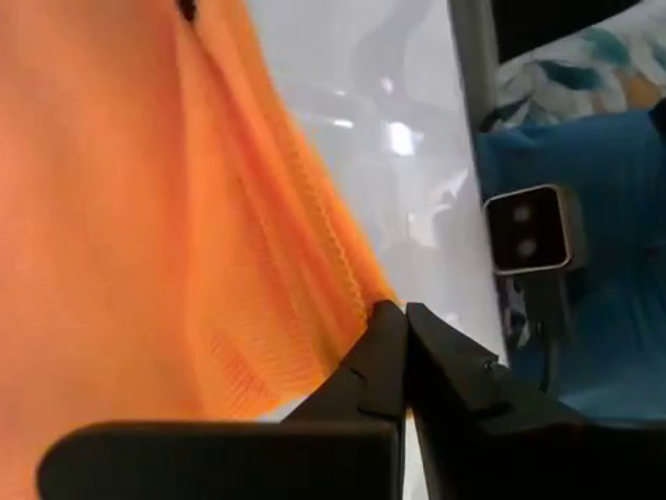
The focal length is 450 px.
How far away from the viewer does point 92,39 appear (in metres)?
0.14

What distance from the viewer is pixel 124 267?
13.5 cm

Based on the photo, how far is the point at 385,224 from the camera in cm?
20.4

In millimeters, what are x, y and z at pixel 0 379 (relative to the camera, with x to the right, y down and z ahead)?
(-82, 32, 115)

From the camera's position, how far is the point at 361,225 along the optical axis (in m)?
0.20

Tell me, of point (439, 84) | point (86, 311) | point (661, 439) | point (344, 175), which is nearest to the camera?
point (661, 439)

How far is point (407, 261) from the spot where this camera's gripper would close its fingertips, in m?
0.10

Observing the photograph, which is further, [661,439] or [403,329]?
[403,329]

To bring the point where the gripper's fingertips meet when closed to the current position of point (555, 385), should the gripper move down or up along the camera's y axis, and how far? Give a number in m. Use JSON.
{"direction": "down", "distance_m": 0.057}

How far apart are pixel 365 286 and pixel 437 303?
11.3cm

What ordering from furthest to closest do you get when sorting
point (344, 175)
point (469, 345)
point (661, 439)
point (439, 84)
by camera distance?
1. point (439, 84)
2. point (344, 175)
3. point (469, 345)
4. point (661, 439)

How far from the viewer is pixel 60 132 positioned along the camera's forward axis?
0.430 feet

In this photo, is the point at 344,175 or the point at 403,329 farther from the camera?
the point at 344,175

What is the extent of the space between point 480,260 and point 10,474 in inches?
8.44

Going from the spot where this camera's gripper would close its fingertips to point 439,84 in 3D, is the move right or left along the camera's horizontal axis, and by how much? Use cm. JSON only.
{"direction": "right", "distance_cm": 4.3}

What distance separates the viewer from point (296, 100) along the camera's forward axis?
7.21 inches

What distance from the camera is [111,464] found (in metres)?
0.04

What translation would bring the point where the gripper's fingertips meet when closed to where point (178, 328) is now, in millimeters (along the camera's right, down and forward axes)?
(-65, 4, 33)

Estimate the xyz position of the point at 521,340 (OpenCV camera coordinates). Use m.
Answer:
(0.107, 0.052, 0.248)

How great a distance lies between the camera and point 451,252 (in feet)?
0.76

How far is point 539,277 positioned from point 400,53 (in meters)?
0.14

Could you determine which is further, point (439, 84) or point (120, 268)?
point (439, 84)

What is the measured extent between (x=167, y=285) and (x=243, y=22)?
3.16 inches

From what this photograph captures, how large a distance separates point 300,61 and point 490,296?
156 mm

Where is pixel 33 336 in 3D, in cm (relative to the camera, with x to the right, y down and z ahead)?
(-7.7, 2.2, 12.0)

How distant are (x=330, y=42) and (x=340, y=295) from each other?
13.5cm

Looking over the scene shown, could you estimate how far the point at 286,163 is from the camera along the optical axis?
122 millimetres
